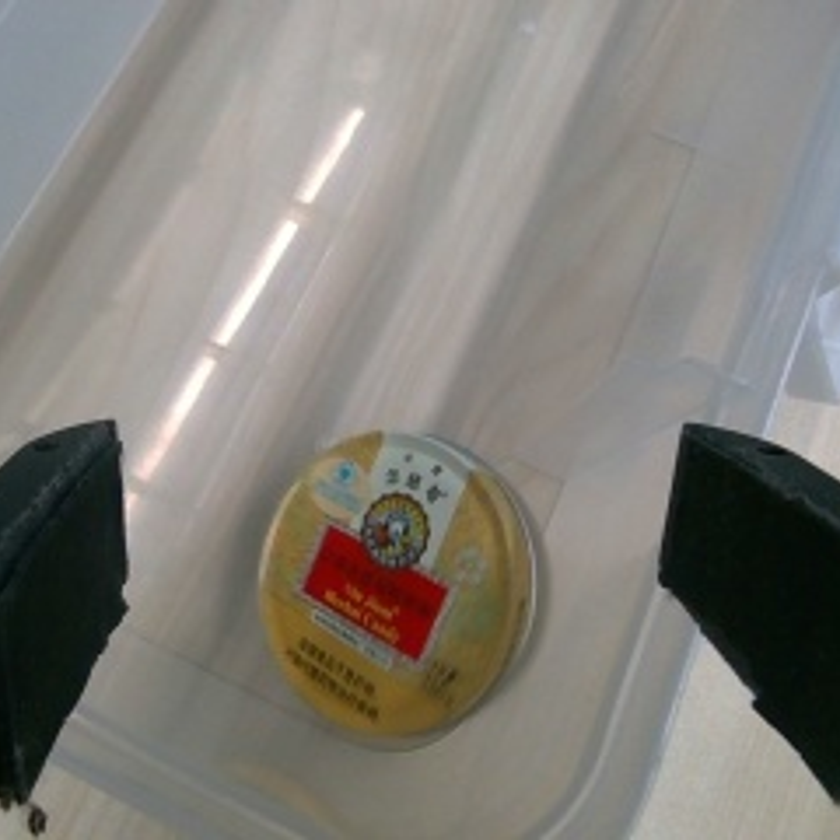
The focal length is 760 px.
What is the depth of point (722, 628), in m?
0.090
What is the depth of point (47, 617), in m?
0.075
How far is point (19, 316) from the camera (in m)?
0.240
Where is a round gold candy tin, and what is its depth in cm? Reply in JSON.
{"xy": [397, 554], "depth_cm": 19.2}
